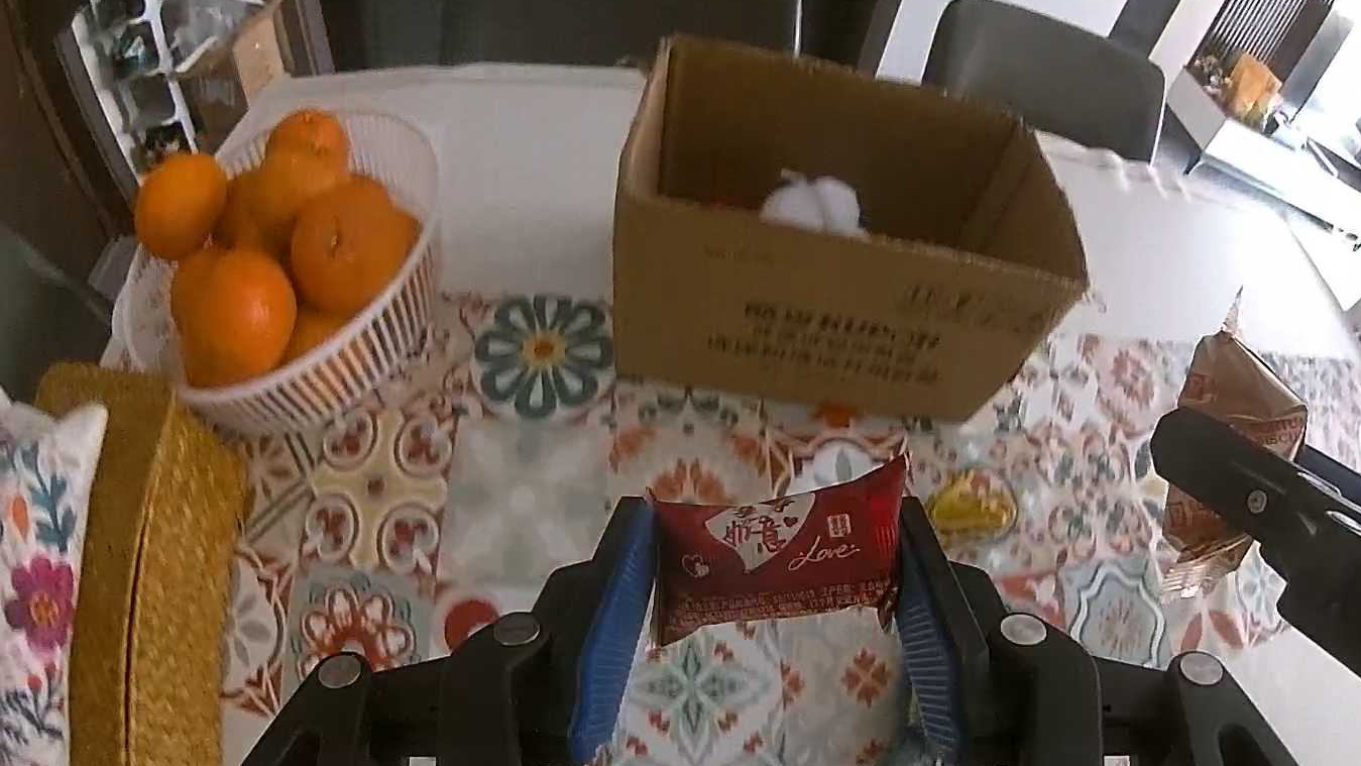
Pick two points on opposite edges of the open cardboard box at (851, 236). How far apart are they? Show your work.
Real span ≈ 20.7 cm
Edges: (826, 408), (876, 78)
Span in the image = √((876 - 826)² + (408 - 78)²) = 334 px
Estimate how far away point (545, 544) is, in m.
0.311
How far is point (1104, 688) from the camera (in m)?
0.065
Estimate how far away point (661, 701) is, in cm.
27.7
